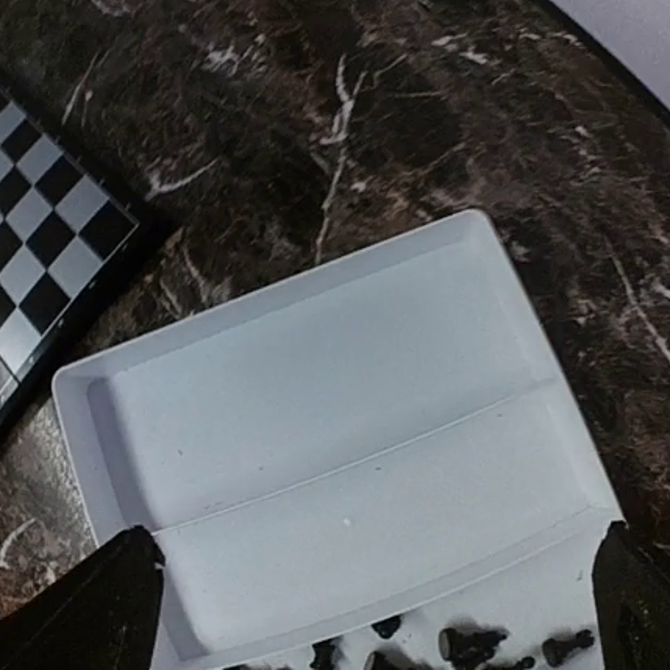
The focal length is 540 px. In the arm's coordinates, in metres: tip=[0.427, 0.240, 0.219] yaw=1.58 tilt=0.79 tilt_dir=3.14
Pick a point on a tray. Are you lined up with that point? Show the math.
Tray: at (350, 442)
Spot straight below the gripper: (376, 511)
Gap right in the picture ≈ -0.014 m
Gap up in the picture ≈ 0.039 m
Picture right, in the arm's axes = (cos(yaw), sin(yaw)) = (cos(1.58), sin(1.58)) = (-0.009, 1.000)
Picture up, in the arm's axes = (-sin(yaw), cos(yaw)) = (-1.000, -0.009)
Move = gap right × picture right + gap up × picture up = -0.014 × (-0.009, 1.000) + 0.039 × (-1.000, -0.009) = (-0.039, -0.014) m
Target = tip + move = (0.427, 0.240) + (-0.039, -0.014) = (0.388, 0.226) m
Length of the move = √((-0.039)² + (-0.014)²) = 0.041 m
Lined up (within 0.02 m)? 0.041 ≥ 0.02, so no
